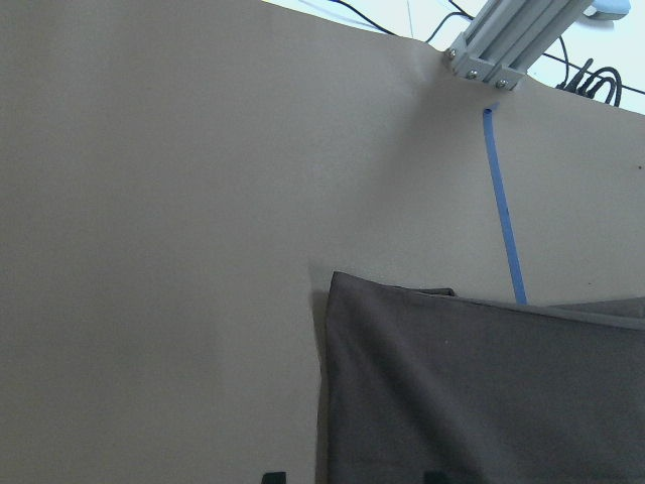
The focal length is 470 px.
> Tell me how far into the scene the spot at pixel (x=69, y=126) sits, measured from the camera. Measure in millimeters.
286 millimeters or so.
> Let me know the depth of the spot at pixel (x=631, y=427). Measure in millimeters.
Approximately 334 millimeters.
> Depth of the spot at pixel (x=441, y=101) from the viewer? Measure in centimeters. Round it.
The depth is 41 centimeters.
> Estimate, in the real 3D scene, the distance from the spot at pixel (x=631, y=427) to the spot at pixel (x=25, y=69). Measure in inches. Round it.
Around 19 inches, point to point.
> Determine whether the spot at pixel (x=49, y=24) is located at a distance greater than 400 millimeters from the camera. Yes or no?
no
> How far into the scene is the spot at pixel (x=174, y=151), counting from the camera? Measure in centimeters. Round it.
Its depth is about 30 centimeters.
